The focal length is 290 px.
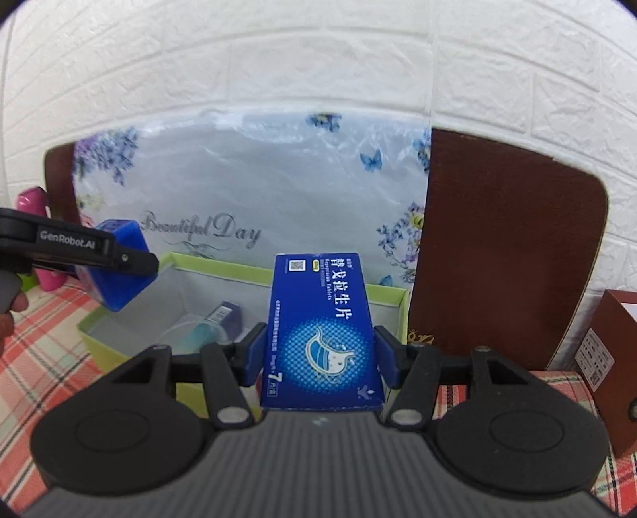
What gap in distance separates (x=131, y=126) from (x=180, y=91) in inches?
3.17

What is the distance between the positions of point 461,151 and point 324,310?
0.601 ft

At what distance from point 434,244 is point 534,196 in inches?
4.38

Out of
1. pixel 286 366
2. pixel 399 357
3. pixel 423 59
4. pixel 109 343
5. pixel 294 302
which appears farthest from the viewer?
pixel 109 343

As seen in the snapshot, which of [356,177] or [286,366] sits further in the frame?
[356,177]

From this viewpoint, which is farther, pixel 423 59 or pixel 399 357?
pixel 423 59

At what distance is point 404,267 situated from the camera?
0.273m

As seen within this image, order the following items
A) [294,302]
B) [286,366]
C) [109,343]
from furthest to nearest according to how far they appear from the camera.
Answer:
[109,343]
[294,302]
[286,366]

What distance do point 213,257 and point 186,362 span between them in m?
0.257

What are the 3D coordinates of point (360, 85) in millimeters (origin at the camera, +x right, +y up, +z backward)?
(39, 158, -238)

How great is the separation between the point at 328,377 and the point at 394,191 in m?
0.182

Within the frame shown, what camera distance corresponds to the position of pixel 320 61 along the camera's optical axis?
0.235 metres

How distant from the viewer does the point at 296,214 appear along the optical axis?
278 millimetres

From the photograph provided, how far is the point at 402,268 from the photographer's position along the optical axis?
27.4cm

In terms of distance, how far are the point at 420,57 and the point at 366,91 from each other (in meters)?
0.062

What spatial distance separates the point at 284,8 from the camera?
21.5 cm

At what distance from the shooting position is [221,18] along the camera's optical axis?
0.229 m

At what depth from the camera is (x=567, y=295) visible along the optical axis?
0.780 ft

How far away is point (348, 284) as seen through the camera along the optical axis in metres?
0.158

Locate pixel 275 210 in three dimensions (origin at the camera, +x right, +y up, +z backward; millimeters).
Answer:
(-41, 45, -281)

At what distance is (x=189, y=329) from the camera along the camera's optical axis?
342 mm

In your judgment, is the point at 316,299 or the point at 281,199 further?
the point at 281,199

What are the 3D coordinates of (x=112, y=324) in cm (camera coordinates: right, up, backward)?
(-20.8, -6.8, -24.2)
